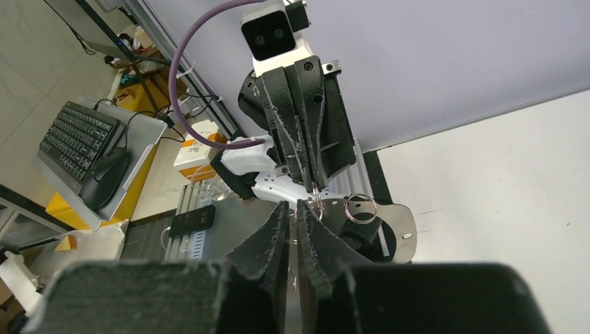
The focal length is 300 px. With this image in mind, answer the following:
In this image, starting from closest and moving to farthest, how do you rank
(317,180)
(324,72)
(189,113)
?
(317,180), (324,72), (189,113)

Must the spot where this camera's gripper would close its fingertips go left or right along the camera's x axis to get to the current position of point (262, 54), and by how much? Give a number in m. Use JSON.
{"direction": "left", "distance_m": 0.029}

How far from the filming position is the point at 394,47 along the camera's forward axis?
63.4cm

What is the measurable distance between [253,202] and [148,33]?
46.7cm

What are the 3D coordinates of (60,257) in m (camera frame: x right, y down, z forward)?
(-1.750, 0.651, 2.208)

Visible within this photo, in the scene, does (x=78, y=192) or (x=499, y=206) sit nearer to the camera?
(x=78, y=192)

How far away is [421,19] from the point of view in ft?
1.944

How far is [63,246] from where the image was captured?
7.279 ft

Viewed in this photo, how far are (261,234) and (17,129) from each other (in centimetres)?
273.8

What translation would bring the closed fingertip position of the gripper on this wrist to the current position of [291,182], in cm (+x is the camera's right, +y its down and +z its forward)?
(-0.7, 0.8, 43.3)

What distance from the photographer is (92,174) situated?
458 mm

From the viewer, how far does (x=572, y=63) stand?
0.664 meters

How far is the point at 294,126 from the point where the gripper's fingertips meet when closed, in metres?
0.108

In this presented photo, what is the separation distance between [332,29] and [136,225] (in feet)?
6.977

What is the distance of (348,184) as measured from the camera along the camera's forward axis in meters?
0.750

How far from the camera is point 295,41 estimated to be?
0.902 feet

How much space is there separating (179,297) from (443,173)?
728mm

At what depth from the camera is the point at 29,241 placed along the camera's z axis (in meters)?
2.393

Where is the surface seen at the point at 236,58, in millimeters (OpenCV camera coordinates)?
(-125, -233, 629)

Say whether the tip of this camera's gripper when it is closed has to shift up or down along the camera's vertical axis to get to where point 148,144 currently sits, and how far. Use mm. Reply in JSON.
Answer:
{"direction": "up", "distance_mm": 58}

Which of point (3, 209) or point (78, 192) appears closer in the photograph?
point (78, 192)

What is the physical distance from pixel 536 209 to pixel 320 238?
2.099 feet

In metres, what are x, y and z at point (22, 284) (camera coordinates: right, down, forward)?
(-0.659, 0.279, 0.719)

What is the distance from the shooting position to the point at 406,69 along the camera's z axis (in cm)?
67.2

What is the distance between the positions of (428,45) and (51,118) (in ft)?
8.886

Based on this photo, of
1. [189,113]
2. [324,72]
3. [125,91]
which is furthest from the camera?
[125,91]
